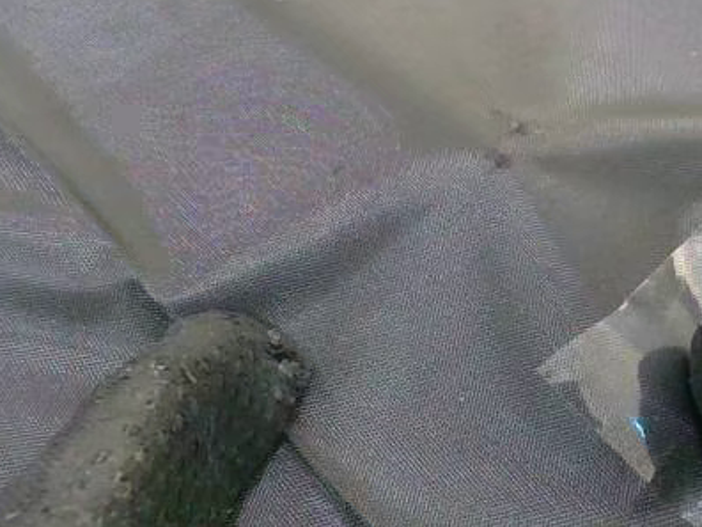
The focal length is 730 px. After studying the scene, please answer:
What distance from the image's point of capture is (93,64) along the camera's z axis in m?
0.142

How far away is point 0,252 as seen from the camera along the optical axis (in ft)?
0.368

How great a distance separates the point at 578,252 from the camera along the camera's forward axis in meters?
0.115

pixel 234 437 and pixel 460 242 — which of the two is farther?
pixel 460 242

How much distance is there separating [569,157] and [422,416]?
2.21 inches

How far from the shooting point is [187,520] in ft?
0.231

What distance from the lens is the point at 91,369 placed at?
10.4cm

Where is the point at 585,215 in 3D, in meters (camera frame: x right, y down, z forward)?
(0.040, -0.008, 0.120)

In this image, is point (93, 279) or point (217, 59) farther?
point (217, 59)

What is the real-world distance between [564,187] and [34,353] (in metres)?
0.087

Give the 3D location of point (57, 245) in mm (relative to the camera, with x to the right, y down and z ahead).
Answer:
(-44, -3, 113)

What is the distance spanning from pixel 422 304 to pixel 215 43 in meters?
0.072

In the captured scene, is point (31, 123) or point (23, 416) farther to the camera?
point (31, 123)

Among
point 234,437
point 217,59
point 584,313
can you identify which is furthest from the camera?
point 217,59

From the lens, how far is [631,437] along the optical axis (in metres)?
0.098

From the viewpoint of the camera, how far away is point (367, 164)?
0.402 ft

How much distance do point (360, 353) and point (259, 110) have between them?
54 millimetres

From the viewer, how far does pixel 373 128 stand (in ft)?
0.417

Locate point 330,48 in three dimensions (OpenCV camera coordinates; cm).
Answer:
(-0.4, -4.2, 14.3)

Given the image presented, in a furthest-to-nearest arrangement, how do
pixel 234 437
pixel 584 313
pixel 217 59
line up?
pixel 217 59, pixel 584 313, pixel 234 437

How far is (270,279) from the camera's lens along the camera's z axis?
111 mm

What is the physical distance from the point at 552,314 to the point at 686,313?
0.072ft
